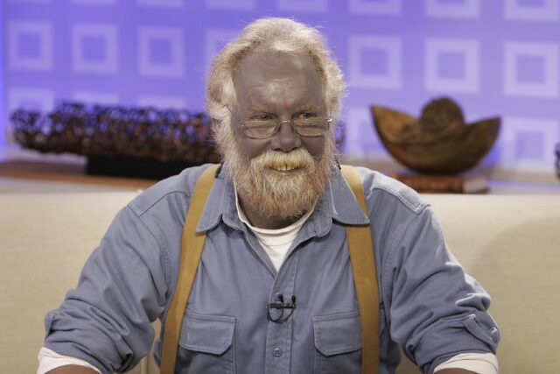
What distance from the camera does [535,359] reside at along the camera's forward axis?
16.1 feet

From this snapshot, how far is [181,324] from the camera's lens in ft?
14.3

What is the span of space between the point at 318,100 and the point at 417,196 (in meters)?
0.38

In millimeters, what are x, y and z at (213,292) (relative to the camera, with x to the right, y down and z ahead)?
(-156, 248, 4379)

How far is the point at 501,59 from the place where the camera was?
8.91 meters

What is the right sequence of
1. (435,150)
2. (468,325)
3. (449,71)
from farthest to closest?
1. (449,71)
2. (435,150)
3. (468,325)

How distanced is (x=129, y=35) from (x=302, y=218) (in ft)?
19.3

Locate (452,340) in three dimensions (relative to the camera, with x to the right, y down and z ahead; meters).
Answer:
(0.37, 0.33, 4.02)

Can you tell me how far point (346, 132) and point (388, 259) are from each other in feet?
16.5

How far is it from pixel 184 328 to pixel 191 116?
148 inches

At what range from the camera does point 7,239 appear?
4965mm

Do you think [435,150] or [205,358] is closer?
[205,358]

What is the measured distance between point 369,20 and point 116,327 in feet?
17.7

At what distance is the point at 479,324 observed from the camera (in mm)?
4059

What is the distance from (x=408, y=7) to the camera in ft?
30.2

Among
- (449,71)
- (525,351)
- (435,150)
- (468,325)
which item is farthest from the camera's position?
(449,71)

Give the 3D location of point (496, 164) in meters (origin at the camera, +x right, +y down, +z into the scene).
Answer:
(1.03, -0.11, 8.85)

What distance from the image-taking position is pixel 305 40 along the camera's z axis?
4.41 m

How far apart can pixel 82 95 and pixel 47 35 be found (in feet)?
1.42

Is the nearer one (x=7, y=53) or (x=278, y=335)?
(x=278, y=335)

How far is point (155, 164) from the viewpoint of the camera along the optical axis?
8383 millimetres

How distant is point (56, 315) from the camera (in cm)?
409
